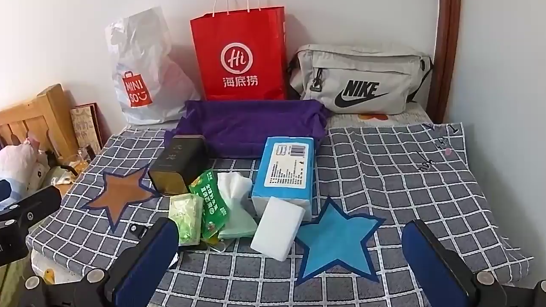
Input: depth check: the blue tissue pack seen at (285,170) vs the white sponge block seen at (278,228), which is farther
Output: Ranking the blue tissue pack seen at (285,170) and the white sponge block seen at (278,228) by depth, the farther comes out as the blue tissue pack.
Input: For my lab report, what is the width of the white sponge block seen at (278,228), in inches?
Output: The true width of the white sponge block seen at (278,228) is 2.1 in.
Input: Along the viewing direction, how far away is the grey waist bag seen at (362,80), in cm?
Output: The distance from the camera to the grey waist bag seen at (362,80) is 63.9 cm.
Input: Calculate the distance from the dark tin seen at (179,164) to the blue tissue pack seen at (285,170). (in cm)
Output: A string stretched from the dark tin seen at (179,164) to the blue tissue pack seen at (285,170) would measure 19.4 cm.
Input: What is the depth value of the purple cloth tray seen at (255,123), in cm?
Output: Measured from the camera, the purple cloth tray seen at (255,123) is 65.8 cm away.
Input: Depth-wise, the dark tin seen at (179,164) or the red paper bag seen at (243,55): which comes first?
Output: Of the dark tin seen at (179,164) and the red paper bag seen at (243,55), the shallower in depth is the dark tin.
